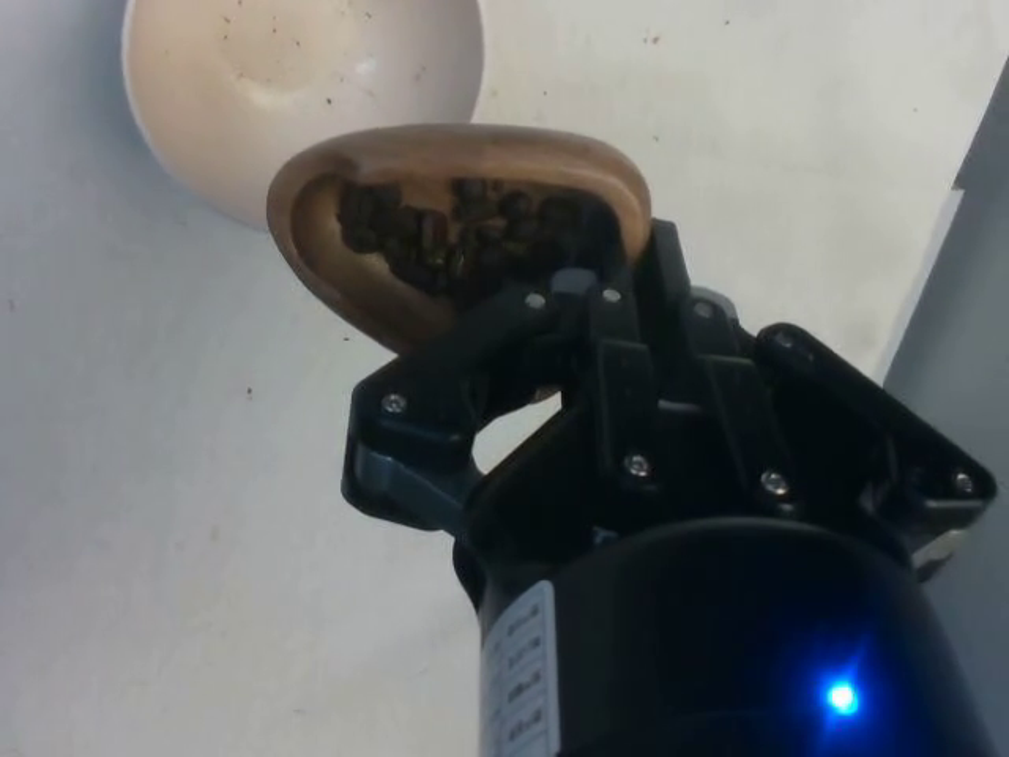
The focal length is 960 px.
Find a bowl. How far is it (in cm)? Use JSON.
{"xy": [301, 87], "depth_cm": 37.0}
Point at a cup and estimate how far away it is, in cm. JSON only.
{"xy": [459, 221], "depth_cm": 20.7}
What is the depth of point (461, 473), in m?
0.152
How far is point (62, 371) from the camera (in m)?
0.407
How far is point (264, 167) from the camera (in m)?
0.354
